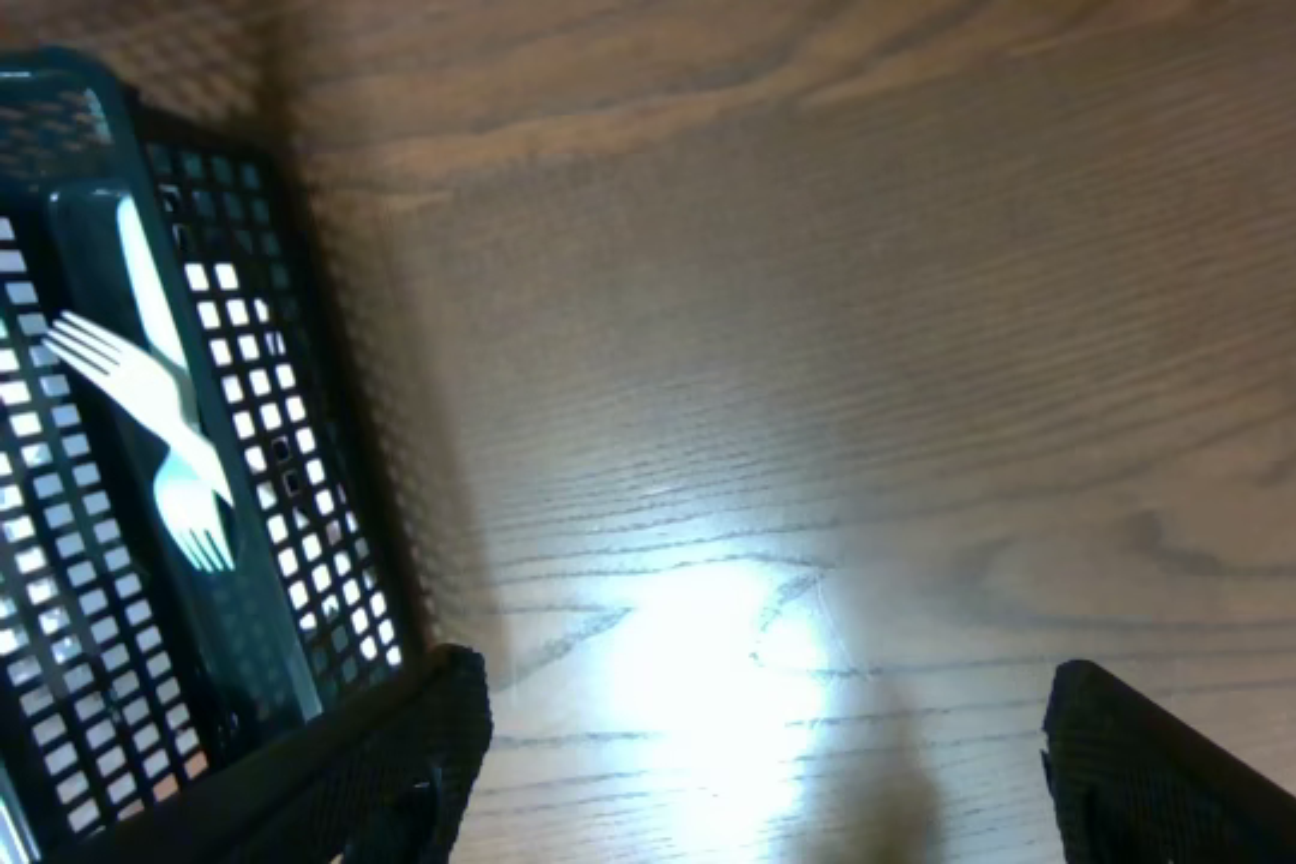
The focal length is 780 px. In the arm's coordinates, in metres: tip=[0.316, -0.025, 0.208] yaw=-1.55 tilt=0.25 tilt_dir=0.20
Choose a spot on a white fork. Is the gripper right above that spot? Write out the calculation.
White fork: pixel (114, 363)
Where the gripper would land: (789, 415)
Gap right in the picture: about -0.269 m
Gap up in the picture: about 0.021 m
Picture right, in the arm's axes = (cos(yaw), sin(yaw)) = (cos(-1.55), sin(-1.55)) = (0.021, -1.000)
Picture up, in the arm's axes = (-sin(yaw), cos(yaw)) = (1.000, 0.021)
Move = gap right * picture right + gap up * picture up = -0.269 * (0.021, -1.000) + 0.021 * (1.000, 0.021) = (0.015, 0.269) m
Goal = tip + move = (0.316, -0.025) + (0.015, 0.269) = (0.331, 0.244) m
Length of the move = sqrt(0.015^2 + 0.269^2) = 0.269 m
Lined up (within 0.02 m)? 0.269 >= 0.02, so no
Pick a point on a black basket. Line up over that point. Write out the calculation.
Black basket: pixel (174, 663)
Where the gripper would land: (789, 415)
Gap right in the picture: about -0.265 m
Gap up in the picture: about -0.111 m
Picture right, in the arm's axes = (cos(yaw), sin(yaw)) = (cos(-1.55), sin(-1.55)) = (0.021, -1.000)
Picture up, in the arm's axes = (-sin(yaw), cos(yaw)) = (1.000, 0.021)
Move = gap right * picture right + gap up * picture up = -0.265 * (0.021, -1.000) + (-0.111) * (1.000, 0.021) = (-0.117, 0.263) m
Goal = tip + move = (0.316, -0.025) + (-0.117, 0.263) = (0.199, 0.238) m
Length of the move = sqrt((-0.117)^2 + 0.263^2) = 0.288 m
Lined up already (within 0.02 m)? 0.288 >= 0.02, so no
